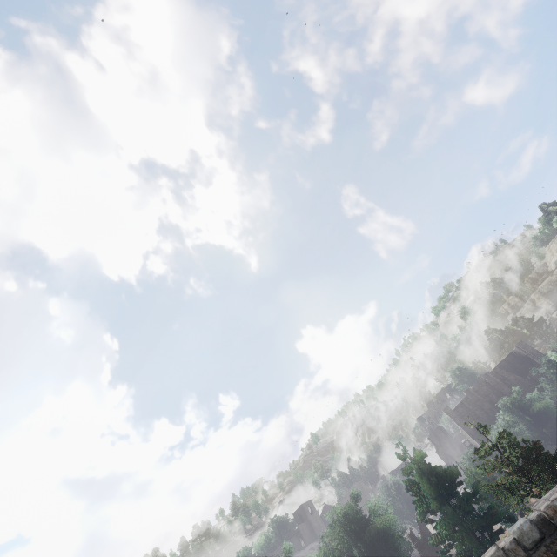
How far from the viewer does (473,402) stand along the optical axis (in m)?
48.8

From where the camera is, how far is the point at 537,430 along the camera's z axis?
121ft

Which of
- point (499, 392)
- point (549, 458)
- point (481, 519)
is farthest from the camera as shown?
point (499, 392)

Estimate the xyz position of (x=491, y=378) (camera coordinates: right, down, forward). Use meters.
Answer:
(37.42, 17.52, 48.97)

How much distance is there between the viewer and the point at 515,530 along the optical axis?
793 cm

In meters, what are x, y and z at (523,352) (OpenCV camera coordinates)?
(46.38, 13.92, 52.72)

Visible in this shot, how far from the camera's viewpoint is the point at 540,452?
1382 centimetres

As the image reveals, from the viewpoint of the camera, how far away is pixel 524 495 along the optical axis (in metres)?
14.1

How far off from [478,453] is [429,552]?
32244mm

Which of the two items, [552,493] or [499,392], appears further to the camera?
[499,392]

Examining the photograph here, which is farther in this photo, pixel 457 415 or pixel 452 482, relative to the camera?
pixel 457 415

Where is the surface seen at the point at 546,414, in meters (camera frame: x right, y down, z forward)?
(36.10, 18.37, 37.56)

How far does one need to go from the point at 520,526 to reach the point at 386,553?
110 feet

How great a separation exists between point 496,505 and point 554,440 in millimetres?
28740

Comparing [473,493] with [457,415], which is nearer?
[473,493]

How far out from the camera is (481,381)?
4962 centimetres

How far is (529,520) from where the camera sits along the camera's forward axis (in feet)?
26.1

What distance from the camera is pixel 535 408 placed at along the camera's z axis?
38.4 metres

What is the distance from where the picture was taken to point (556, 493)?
8031mm

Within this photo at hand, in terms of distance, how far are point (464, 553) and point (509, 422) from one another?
1160 inches

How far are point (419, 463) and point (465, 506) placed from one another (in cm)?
342

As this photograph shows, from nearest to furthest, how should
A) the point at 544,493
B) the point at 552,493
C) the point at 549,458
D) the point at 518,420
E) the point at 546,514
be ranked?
1. the point at 546,514
2. the point at 552,493
3. the point at 544,493
4. the point at 549,458
5. the point at 518,420

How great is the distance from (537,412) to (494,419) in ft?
32.4
